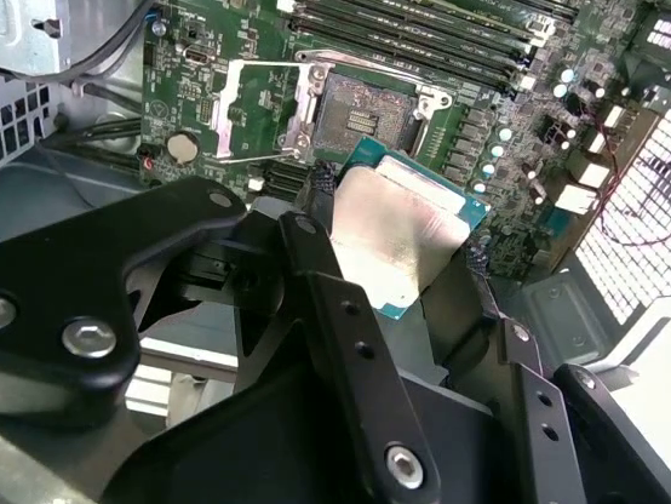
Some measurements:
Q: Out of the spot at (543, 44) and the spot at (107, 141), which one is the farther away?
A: spot at (107, 141)
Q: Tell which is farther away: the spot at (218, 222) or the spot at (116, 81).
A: spot at (116, 81)
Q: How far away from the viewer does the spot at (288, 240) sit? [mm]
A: 103
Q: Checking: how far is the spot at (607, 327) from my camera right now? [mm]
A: 271
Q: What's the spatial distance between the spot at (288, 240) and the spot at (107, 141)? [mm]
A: 307
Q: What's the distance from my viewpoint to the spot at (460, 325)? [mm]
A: 131
